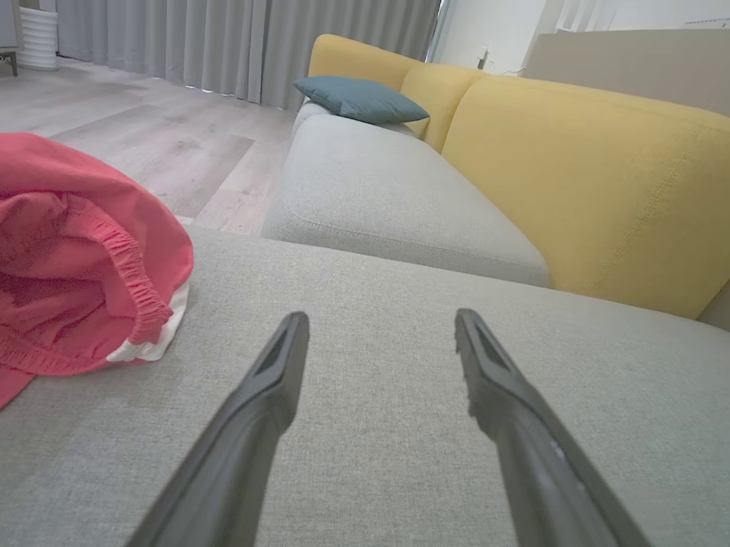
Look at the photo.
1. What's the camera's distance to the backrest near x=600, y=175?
71.4 cm
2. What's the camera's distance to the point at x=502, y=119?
115.6 cm
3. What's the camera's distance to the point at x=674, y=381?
36.8 cm
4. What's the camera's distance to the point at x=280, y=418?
8.1 cm
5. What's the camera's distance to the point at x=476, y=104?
138.5 cm
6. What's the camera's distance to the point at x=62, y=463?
18.4 cm
